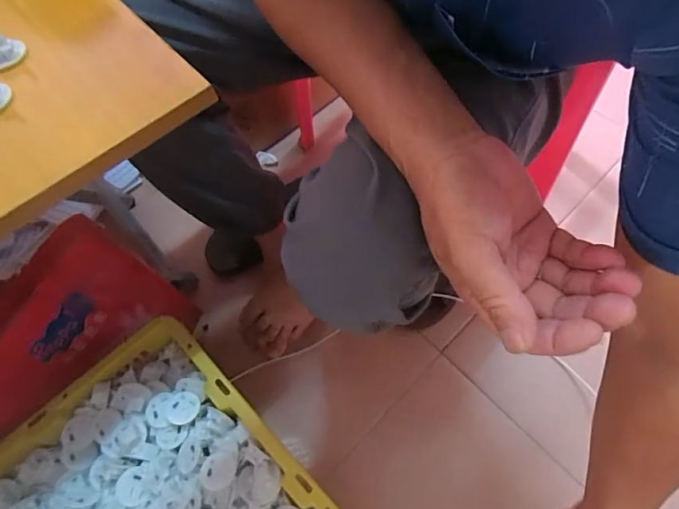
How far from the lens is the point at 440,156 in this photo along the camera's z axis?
9.63 inches

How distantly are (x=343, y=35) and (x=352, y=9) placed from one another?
2.3 centimetres

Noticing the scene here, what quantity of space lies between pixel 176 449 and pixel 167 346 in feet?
0.378

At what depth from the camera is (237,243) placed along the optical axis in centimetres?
72.5

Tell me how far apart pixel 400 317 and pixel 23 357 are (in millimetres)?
421

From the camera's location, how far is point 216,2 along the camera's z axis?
1.440 feet

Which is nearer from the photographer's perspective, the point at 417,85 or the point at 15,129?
the point at 417,85

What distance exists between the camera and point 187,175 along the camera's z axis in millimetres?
550

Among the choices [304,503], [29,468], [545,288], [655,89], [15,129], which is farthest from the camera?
[29,468]

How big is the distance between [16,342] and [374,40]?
47.1 centimetres

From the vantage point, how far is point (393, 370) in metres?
0.706

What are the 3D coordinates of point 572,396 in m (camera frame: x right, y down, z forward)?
(0.338, 0.204, 0.640)

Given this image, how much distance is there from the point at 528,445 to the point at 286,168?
2.085 ft

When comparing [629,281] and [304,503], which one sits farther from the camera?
[304,503]

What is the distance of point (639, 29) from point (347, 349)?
1.974 ft

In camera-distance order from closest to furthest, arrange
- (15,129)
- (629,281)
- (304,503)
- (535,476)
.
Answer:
(629,281) < (15,129) < (304,503) < (535,476)

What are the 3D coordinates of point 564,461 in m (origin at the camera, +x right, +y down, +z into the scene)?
(0.313, 0.284, 0.620)

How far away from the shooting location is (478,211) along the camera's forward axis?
8.98 inches

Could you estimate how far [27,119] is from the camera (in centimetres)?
32.0

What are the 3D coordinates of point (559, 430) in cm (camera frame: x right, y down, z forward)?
(31.5, 24.8, 63.4)

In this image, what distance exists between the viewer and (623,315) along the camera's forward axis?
215 mm

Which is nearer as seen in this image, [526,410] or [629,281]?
[629,281]

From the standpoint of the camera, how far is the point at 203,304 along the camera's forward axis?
2.524ft
